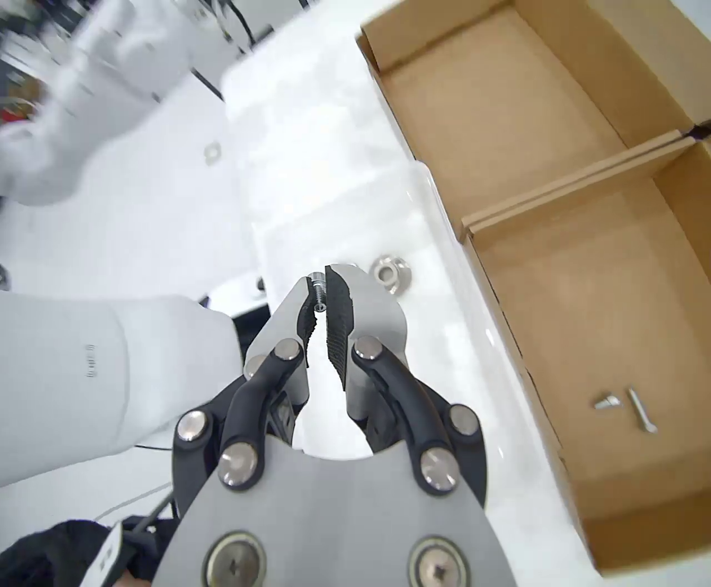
Input: distance from camera to pixel x=185, y=424 (centimetres)? Leave out the unit.
Output: 6.8
Input: Compare the depth of the fasteners at x=609, y=400 and pixel x=411, y=396. Which is farther?
Output: fasteners at x=609, y=400
Input: Could you estimate how far pixel x=544, y=137 is from the camera (centimetres)? Leave out the unit.
Output: 29.4
Input: Report the depth value at pixel x=521, y=543. (Unit: centimetres) Leave out the unit.
Output: 25.6
